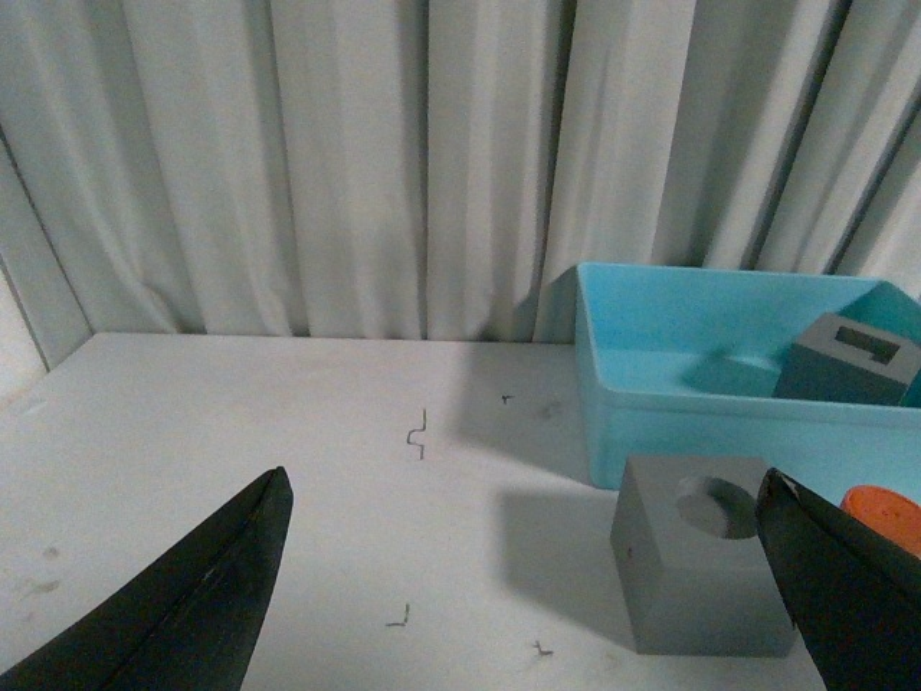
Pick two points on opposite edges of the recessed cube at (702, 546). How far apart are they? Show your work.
Real span ≈ 11.6 cm
Edge pixels: (702, 458), (702, 654)
Apparent span = 654 − 458 = 196 px
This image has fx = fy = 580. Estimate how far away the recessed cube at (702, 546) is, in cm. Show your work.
Depth = focal length × real span / apparent span = 580 × 11.6 / 196 = 34.3 cm
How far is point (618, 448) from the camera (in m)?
0.431
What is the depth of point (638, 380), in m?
0.591
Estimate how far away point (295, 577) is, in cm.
38.8
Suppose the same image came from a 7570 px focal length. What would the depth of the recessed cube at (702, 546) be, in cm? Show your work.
Depth = focal length × real span / apparent span = 7570 × 11.6 / 196 = 448.0 cm
